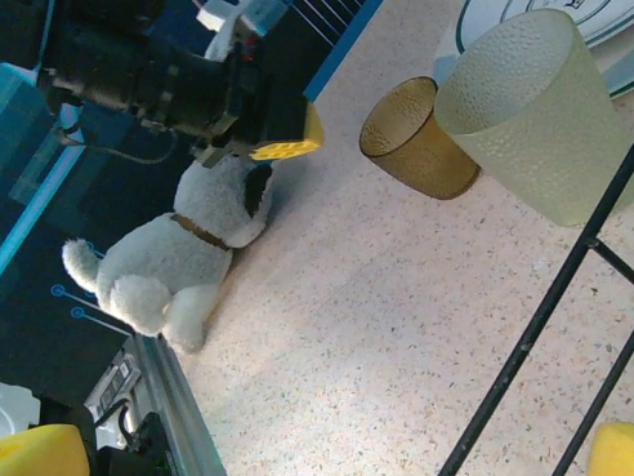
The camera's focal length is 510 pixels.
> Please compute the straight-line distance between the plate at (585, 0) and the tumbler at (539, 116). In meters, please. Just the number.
0.20
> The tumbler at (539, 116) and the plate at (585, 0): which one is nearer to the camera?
tumbler
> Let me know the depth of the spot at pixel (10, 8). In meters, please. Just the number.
0.30
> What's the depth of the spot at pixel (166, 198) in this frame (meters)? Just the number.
0.74
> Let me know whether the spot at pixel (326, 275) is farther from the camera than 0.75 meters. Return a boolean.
False
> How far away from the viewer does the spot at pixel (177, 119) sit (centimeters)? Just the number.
36
